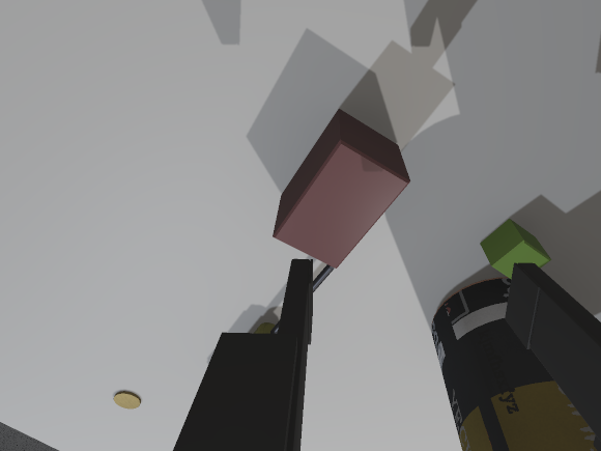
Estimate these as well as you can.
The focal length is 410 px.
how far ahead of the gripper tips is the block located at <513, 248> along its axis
0.062 m from the fingertips.
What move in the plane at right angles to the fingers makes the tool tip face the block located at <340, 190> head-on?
0.022 m to the left and 0.024 m up, then it's aligned.
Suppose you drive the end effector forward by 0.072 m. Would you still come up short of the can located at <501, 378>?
Nope
